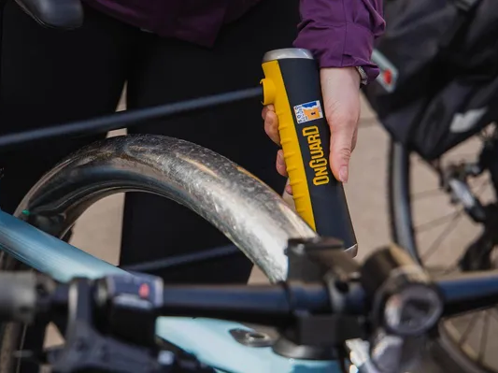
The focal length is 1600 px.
Operator: Verify: width of the silver metal fender > 0.08 feet?
Robot: yes
Operator: Next: overall length of the yellow and black lock body. Tell me briefly.
Robot: Around 0.7 feet, longest side.
Operator: Quick one: is the yellow and black lock body under 0.07 feet wide?
Robot: no
Operator: Report the depth value at the silver metal fender. Answer in a sentence.
Robot: The camera is 5.1 feet from the silver metal fender.
Operator: Depth of the yellow and black lock body from the viewer? Answer in a sentence.
Robot: It's about 5.1 feet away.
